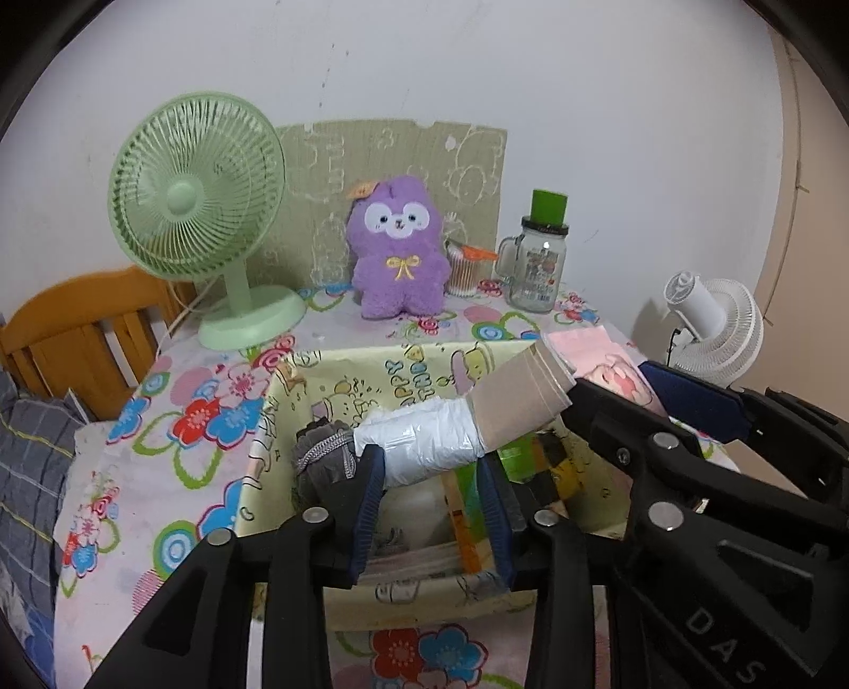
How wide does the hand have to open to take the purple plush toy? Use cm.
11.9 cm
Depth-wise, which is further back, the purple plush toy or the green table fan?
the purple plush toy
